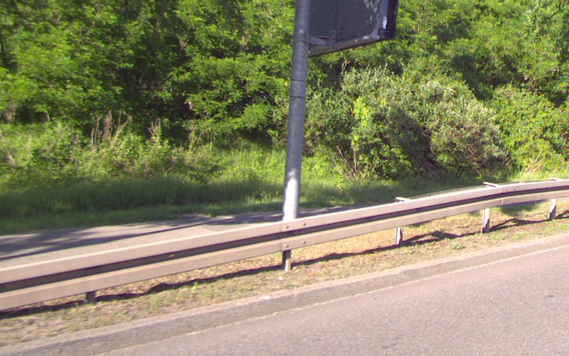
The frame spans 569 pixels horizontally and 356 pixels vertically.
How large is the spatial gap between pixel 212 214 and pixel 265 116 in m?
8.43

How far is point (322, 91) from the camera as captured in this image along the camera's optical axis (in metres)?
16.0

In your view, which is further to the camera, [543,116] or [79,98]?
[543,116]

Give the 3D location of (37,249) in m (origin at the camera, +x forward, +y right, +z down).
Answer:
(7.32, -2.86, 0.79)

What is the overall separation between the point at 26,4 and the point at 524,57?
17465 millimetres

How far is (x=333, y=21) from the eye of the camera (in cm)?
790

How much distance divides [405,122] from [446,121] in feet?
3.71

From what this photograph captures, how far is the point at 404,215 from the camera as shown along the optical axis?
707 cm

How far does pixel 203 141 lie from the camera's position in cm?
1638

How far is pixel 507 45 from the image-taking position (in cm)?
2150

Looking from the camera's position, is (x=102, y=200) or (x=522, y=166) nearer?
(x=102, y=200)

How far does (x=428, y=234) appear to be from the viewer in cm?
815

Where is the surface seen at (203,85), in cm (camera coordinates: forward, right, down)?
(1562, -212, -238)

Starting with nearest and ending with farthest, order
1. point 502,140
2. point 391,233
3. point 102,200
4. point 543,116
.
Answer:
point 391,233 < point 102,200 < point 502,140 < point 543,116

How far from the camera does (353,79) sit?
15477mm

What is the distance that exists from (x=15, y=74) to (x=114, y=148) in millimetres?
2492

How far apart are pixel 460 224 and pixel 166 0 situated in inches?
218

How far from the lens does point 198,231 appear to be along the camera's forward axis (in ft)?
28.1

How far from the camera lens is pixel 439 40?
19.8 meters

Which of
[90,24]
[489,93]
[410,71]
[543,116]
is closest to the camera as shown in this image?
[90,24]

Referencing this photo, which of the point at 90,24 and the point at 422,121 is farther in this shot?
the point at 422,121

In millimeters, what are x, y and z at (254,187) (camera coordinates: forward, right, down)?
(12196, -589, 177)

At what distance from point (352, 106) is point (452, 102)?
2866 millimetres
